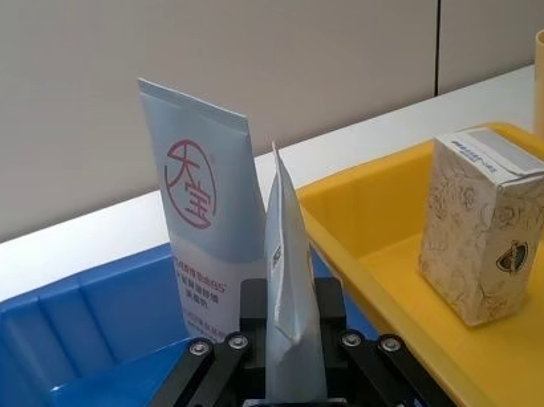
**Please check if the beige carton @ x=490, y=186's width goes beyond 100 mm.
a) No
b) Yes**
a

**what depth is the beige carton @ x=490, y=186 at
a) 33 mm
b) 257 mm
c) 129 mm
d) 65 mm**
b

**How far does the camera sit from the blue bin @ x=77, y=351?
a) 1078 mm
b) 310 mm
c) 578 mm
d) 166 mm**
b

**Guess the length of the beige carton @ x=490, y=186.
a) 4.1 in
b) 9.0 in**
a

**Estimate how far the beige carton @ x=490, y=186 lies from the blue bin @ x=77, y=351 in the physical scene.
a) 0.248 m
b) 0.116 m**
a

